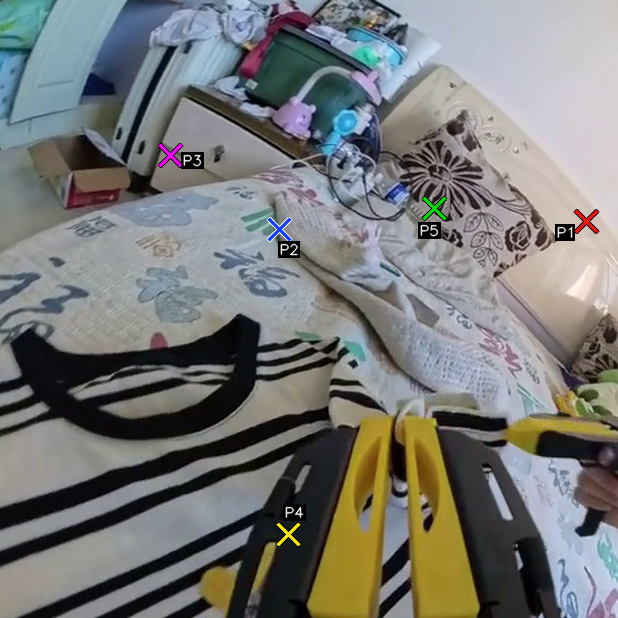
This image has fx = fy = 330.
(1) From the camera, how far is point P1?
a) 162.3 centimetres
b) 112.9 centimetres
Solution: b
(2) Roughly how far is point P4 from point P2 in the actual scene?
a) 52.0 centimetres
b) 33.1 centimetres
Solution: a
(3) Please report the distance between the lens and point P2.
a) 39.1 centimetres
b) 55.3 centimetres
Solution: b
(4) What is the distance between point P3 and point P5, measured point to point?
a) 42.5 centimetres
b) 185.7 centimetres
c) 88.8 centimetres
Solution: c
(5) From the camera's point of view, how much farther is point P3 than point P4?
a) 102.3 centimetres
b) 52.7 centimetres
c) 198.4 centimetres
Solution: a
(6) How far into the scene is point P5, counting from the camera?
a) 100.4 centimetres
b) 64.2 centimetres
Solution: a
